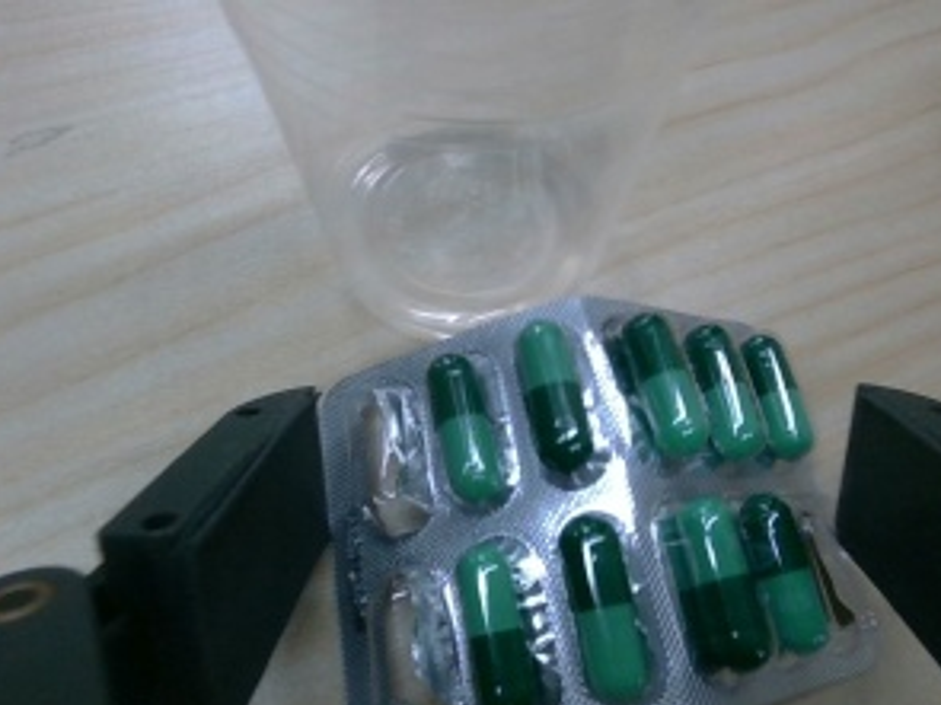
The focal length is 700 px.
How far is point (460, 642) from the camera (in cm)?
8.1
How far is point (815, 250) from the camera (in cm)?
13.2
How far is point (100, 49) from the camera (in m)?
0.137
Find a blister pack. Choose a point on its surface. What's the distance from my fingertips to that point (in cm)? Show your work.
Where the fingertips would meet: at (588, 429), depth ≈ 11.4 cm
Blister pack: at (601, 585), depth ≈ 8.8 cm
Ahead = object depth - fingertip depth = 8.8 - 11.4 = -2.6 cm
Right of the fingertips ≈ 0.0 cm
Down from the fingertips ≈ 1.8 cm
Distance = √(ahead² + right² + down²) = √((-2.6)² + 0.0² + 1.8²) = 3.2 cm
